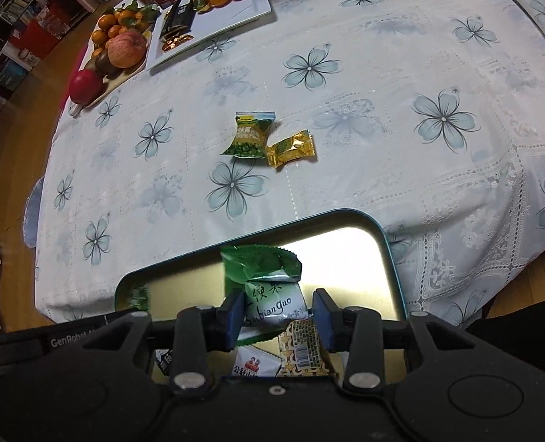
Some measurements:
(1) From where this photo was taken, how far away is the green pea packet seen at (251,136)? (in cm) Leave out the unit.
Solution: 32.1
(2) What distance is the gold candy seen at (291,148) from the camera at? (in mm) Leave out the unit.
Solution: 308
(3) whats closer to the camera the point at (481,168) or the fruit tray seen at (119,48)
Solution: point at (481,168)
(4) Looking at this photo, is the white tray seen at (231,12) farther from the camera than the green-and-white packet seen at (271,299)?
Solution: yes
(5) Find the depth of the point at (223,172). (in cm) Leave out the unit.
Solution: 35.2
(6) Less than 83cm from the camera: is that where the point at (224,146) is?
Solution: yes
